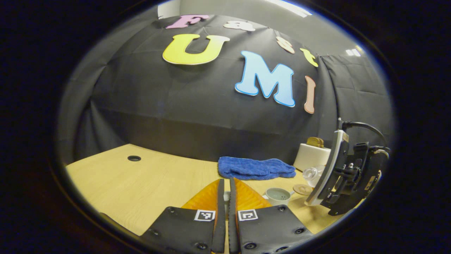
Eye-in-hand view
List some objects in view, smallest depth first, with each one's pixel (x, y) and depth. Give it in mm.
1. white mug: [276, 196]; 193 mm
2. round wooden coaster: [304, 189]; 277 mm
3. yellow letter: [175, 53]; 399 mm
4. blue towel: [241, 169]; 400 mm
5. blue letter: [255, 65]; 524 mm

